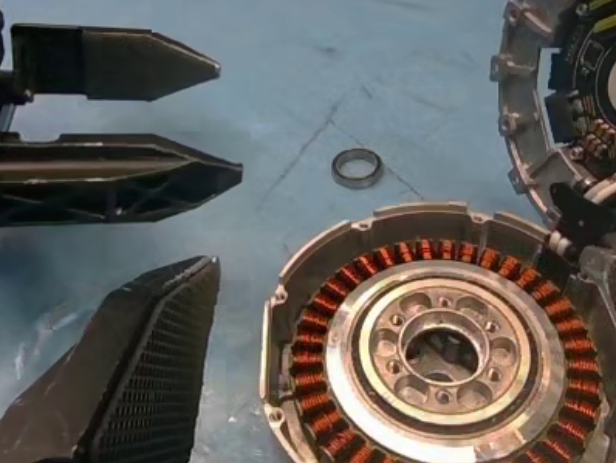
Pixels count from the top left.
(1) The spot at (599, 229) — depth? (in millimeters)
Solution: 156 millimeters
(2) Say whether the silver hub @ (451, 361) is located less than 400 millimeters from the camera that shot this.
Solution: Yes
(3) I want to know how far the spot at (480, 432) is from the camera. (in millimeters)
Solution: 142 millimeters
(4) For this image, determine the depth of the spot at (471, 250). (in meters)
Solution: 0.182 meters
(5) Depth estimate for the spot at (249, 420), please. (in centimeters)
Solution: 18.2 centimeters
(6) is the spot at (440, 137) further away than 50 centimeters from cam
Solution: No
